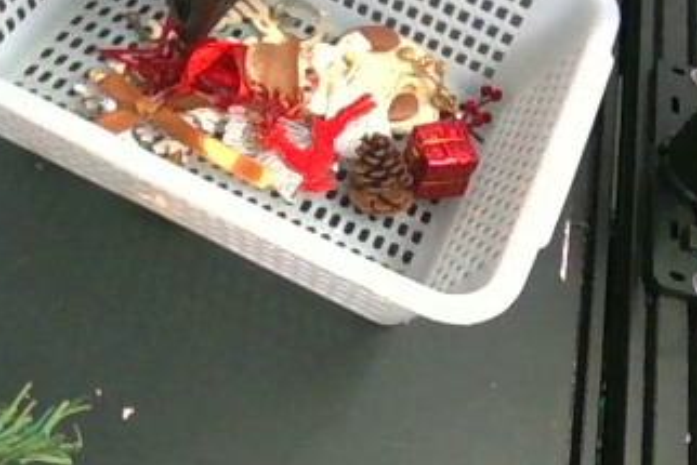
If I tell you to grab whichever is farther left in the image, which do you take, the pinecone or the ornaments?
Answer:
The ornaments
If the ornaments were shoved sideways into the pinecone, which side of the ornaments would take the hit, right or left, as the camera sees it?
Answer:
Right
